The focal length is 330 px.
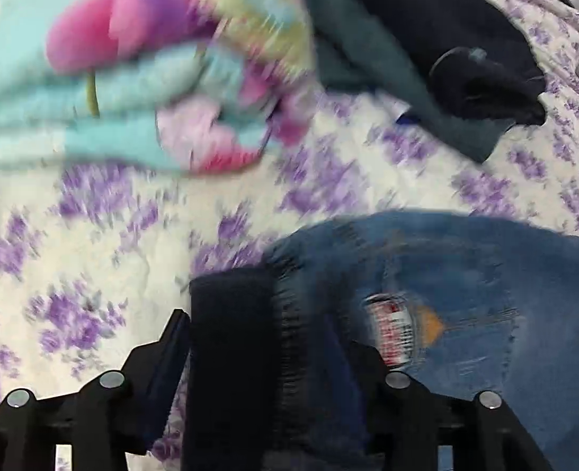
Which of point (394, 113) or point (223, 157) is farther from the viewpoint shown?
point (394, 113)

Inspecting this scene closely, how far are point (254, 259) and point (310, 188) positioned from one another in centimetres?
5.8

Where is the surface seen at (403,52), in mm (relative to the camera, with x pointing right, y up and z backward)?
(108, 165, -253)

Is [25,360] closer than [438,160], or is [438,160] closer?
[25,360]

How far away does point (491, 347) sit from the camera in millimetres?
164

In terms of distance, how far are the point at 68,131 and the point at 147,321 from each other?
13.6cm

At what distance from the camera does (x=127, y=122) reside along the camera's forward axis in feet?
0.574

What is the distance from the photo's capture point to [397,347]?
15.4 cm

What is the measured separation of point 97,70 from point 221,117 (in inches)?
3.25

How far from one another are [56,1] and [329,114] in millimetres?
224

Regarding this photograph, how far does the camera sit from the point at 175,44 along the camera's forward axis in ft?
0.464

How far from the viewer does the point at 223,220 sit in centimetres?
19.1

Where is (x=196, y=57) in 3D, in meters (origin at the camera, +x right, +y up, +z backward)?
(-0.046, 0.093, -0.147)

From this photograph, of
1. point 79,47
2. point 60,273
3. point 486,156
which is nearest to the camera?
point 79,47

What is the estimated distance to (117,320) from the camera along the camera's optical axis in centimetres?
16.0

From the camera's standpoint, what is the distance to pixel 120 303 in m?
0.164

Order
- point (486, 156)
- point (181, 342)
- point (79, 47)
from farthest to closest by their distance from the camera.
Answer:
1. point (486, 156)
2. point (79, 47)
3. point (181, 342)

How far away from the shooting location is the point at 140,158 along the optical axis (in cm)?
18.8

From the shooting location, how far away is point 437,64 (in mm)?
217

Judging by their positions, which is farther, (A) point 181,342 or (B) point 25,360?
(B) point 25,360

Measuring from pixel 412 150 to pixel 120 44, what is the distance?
0.736 ft

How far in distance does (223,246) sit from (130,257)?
57 mm

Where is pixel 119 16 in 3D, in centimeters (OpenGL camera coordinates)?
(-8.4, 11.5, -12.4)
